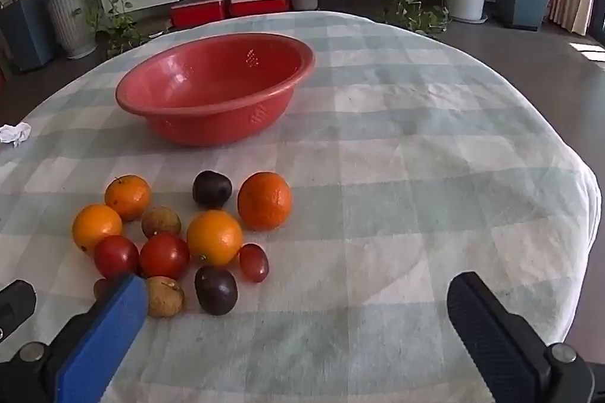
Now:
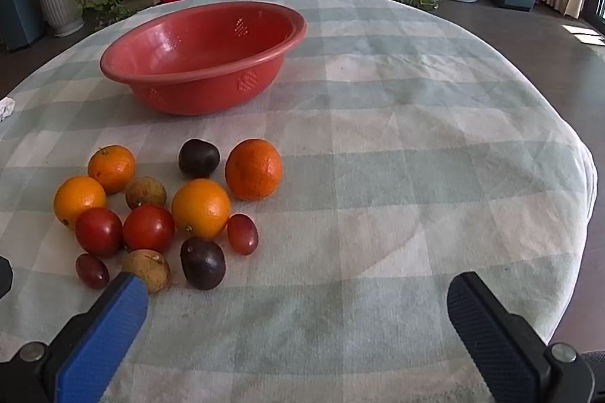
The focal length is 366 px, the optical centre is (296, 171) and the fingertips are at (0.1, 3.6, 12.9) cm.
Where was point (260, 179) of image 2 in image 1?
[271, 210]
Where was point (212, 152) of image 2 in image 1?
[225, 183]
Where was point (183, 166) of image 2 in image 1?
[196, 196]
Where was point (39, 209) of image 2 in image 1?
[56, 235]
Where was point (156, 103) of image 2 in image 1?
[170, 134]
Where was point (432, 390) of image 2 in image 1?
out of view
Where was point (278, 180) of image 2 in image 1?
[288, 211]
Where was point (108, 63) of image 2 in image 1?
[123, 96]
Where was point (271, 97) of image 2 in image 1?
[282, 128]
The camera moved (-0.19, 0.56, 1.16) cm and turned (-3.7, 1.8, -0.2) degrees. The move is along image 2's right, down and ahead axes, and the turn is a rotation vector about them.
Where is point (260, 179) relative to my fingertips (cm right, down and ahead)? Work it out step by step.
Match in image 1: (271, 210)
Lens distortion: small
With the camera's turn undone = (271, 210) rotated by (3.7, -1.8, 0.2) degrees = (259, 186)
Shift in y = 186 - 179 = 7 px, too small to triangulate
Estimated depth: about 22.7 cm
Right of the camera = (x - centre x) * depth / focal length = (260 - 296) * 22.7 / 366 = -2.2 cm
Down from the camera = (y - centre y) * depth / focal length = (179 - 171) * 22.7 / 366 = 0.5 cm
From the fingertips = (right, down, depth) - fingertips = (-2.2, 0.5, 22.7) - (0.1, 3.6, 12.9) = (-2.3, -3.1, 9.8) cm
If I closed now, would that point be between the fingertips? no
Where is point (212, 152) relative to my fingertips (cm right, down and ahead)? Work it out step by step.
Match in image 1: (225, 183)
Lens distortion: small
With the camera's turn undone = (225, 183) rotated by (3.7, -1.8, 0.2) degrees = (213, 159)
Shift in y = 159 - 152 = 7 px, too small to triangulate
Estimated depth: about 25.8 cm
Right of the camera = (x - centre x) * depth / focal length = (212 - 296) * 25.8 / 366 = -5.9 cm
Down from the camera = (y - centre y) * depth / focal length = (152 - 171) * 25.8 / 366 = -1.3 cm
From the fingertips = (right, down, depth) - fingertips = (-5.9, -1.3, 25.8) - (0.1, 3.6, 12.9) = (-6.0, -4.9, 12.9) cm
If I closed now, would that point be between the fingertips? no
